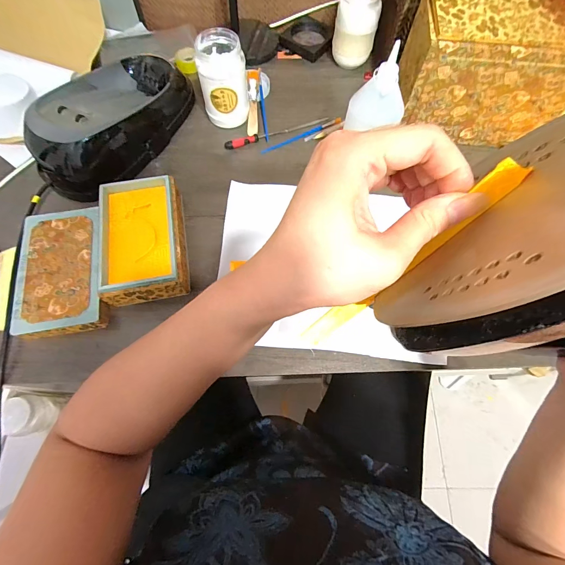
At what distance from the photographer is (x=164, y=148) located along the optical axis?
559 mm

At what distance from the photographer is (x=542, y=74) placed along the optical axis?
1.463ft

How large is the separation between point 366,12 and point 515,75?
273 mm

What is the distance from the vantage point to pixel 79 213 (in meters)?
0.47

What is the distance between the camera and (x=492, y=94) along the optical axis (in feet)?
1.58

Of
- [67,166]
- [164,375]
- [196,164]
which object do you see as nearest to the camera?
[164,375]

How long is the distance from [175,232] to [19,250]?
0.729ft

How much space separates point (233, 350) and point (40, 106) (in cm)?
50.5

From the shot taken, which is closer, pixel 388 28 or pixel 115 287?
pixel 115 287

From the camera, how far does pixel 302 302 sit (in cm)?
16.4

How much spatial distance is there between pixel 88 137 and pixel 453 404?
4.004 feet

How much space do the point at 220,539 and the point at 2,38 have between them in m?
0.80

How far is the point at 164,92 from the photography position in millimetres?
542

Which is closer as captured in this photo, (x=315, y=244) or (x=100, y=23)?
(x=315, y=244)

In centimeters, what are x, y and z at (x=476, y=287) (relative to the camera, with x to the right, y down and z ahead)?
(8.7, 0.2, 14.4)

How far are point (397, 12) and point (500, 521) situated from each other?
29.19 inches

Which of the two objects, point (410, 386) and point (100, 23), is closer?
point (410, 386)

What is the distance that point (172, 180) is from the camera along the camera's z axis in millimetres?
481

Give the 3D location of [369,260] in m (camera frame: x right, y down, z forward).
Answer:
(0.041, -0.010, 0.149)

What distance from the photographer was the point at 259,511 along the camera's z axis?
25.2cm

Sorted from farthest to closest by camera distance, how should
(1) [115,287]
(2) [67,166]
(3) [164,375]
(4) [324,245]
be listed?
1. (2) [67,166]
2. (1) [115,287]
3. (3) [164,375]
4. (4) [324,245]

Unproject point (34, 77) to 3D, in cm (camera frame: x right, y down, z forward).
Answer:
(-43.0, -35.6, 55.2)

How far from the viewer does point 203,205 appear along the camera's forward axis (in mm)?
524
